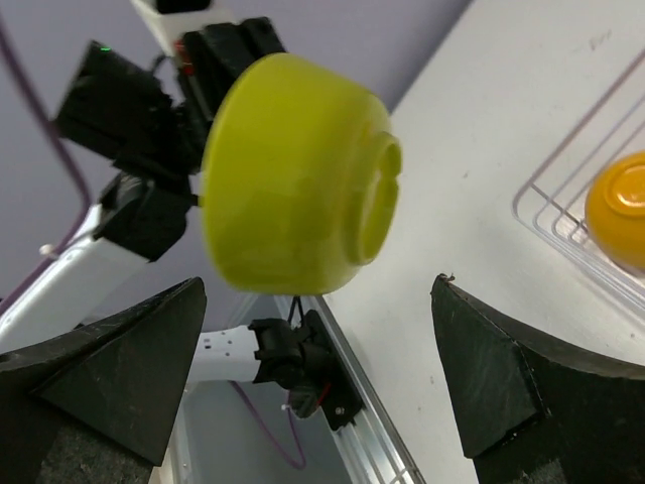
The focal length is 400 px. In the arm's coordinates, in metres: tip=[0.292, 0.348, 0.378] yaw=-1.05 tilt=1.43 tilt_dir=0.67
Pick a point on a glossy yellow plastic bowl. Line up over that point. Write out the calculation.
Glossy yellow plastic bowl: pixel (300, 165)
Spot straight below the gripper: (610, 383)
Offset right in the picture ≈ 0.020 m, ignoring height (the point only appears left of the landing spot because of the viewpoint)
Offset up in the picture ≈ 0.032 m
Picture right, in the arm's axes = (cos(yaw), sin(yaw)) = (cos(-1.05), sin(-1.05)) = (0.498, -0.867)
Picture up, in the arm's axes = (-sin(yaw), cos(yaw)) = (0.867, 0.498)
Move = offset right × picture right + offset up × picture up = 0.020 × (0.498, -0.867) + 0.032 × (0.867, 0.498) = (0.038, -0.001) m
Target = tip + move = (0.292, 0.348) + (0.038, -0.001) = (0.330, 0.347) m
Length of the move = √(0.038² + (-0.001)²) = 0.038 m
Lined up before moving (within 0.02 m)? 0.038 ≥ 0.02, so no
